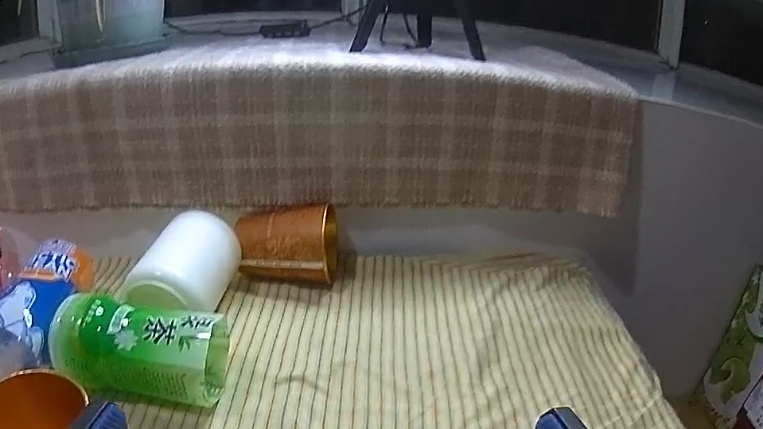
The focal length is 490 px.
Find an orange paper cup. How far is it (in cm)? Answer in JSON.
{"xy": [293, 244], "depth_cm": 40.7}
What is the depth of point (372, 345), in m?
0.367
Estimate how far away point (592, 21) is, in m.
1.039
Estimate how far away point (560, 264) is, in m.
0.460
